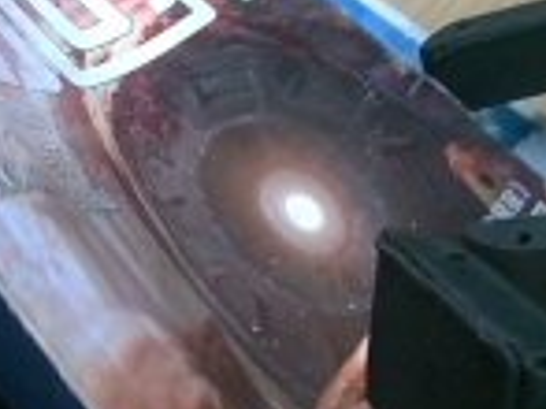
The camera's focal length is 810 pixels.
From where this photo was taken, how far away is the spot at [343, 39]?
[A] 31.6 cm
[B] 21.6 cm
B
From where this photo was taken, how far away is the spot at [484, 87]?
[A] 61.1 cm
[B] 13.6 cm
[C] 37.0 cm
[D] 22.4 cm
D
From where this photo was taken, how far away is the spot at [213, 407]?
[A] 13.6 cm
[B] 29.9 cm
A
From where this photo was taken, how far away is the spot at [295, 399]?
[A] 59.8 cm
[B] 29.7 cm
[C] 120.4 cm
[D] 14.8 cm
D
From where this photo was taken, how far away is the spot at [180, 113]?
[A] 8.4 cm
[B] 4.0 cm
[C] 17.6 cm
C
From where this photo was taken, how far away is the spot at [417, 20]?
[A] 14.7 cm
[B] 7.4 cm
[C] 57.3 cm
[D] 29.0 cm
D
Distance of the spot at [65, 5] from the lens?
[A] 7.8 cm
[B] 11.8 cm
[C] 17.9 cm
C
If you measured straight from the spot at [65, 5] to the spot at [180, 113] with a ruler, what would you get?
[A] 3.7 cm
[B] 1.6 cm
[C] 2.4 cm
A
